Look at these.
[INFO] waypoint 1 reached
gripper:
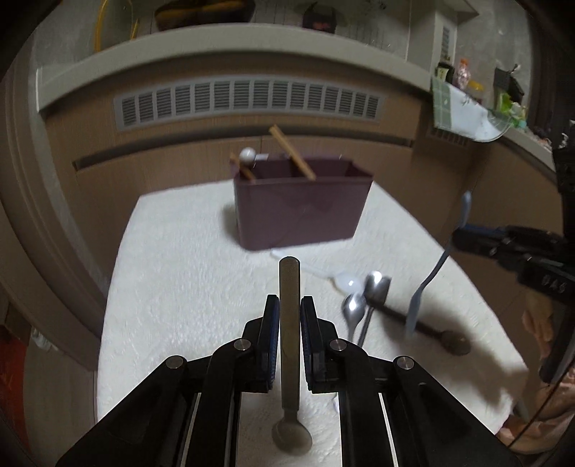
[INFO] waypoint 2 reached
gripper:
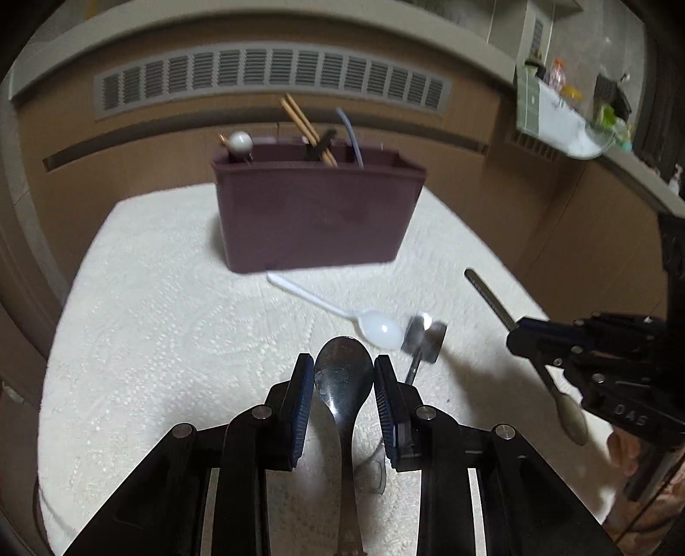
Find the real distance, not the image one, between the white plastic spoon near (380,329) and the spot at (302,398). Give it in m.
~0.133m
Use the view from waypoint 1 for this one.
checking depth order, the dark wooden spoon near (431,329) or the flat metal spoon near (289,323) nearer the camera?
The closer one is the flat metal spoon.
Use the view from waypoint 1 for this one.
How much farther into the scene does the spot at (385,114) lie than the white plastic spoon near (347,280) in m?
About 0.171m.
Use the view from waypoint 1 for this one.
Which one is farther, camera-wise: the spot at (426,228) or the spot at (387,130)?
It would be the spot at (426,228).
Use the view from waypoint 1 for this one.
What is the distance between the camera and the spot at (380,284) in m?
Looks like 0.268m.
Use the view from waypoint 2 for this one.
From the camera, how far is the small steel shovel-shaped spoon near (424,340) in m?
It's about 0.210m away.
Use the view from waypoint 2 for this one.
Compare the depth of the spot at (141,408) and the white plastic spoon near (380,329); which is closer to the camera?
The closer one is the spot at (141,408).
